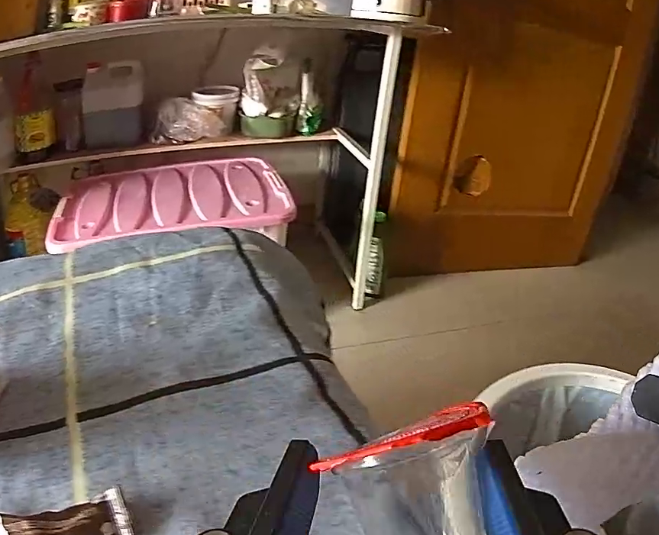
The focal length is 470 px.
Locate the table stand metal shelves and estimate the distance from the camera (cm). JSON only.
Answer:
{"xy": [160, 23], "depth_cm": 74.0}

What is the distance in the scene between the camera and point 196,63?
1202 mm

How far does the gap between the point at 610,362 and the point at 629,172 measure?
191.1 cm

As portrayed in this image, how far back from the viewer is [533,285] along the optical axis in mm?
1441

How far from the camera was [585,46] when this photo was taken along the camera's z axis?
1.11m

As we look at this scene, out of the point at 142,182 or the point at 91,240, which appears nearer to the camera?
the point at 91,240

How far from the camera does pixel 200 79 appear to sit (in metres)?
1.23

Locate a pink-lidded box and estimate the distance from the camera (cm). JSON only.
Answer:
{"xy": [176, 201], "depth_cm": 98.6}

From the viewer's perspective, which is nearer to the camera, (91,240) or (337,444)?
(337,444)

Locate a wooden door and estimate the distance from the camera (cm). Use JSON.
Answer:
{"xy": [528, 102], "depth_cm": 118.2}

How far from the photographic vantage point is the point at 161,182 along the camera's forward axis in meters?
1.08

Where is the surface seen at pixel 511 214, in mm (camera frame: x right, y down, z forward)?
(554, -173, 1372)

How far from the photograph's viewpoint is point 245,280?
1.293ft

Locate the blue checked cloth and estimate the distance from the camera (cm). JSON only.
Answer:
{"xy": [161, 346], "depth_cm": 31.3}

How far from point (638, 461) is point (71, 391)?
1.048 ft

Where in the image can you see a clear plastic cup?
(428, 522)

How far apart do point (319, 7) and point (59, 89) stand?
0.68 meters

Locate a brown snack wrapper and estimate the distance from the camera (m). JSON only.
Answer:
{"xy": [54, 526], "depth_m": 0.183}

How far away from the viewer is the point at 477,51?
1.07m

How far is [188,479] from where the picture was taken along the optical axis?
224 mm

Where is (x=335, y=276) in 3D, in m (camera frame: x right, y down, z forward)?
(0.017, 0.027, 1.363)

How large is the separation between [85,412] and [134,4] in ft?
3.49

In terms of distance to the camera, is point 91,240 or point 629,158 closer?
point 91,240
